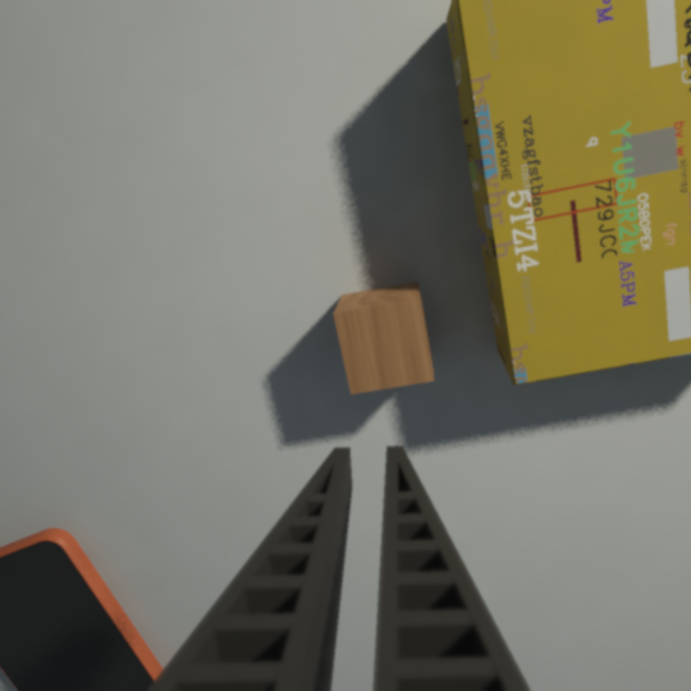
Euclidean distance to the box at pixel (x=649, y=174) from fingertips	4.9 inches
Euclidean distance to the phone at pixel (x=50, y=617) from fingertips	9.1 inches
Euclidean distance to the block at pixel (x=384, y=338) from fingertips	3.3 inches
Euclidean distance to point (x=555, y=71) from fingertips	5.0 inches
